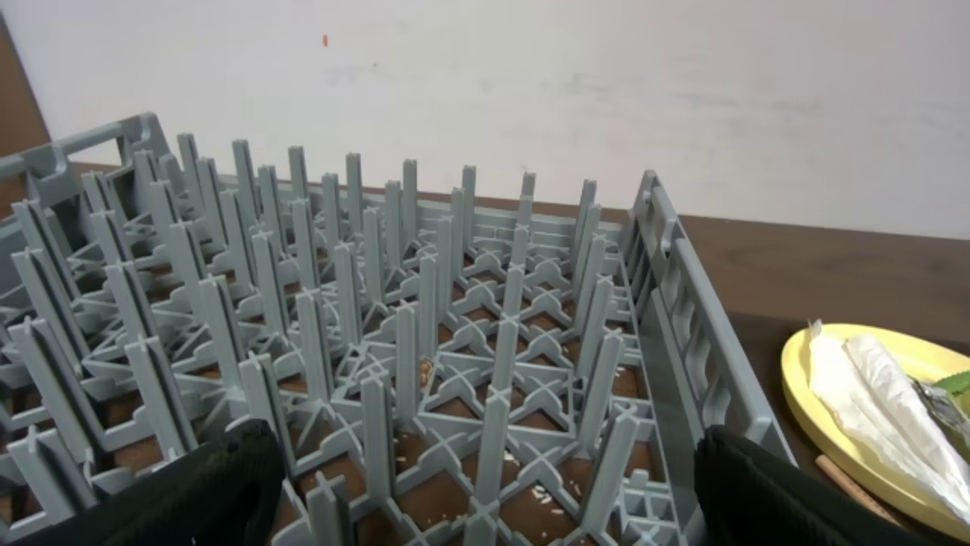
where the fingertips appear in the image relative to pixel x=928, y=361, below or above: below
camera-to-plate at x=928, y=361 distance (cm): 37.0
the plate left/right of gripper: right
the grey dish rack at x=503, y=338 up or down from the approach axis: down
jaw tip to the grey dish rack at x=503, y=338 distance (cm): 15.9
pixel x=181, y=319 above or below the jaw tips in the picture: above
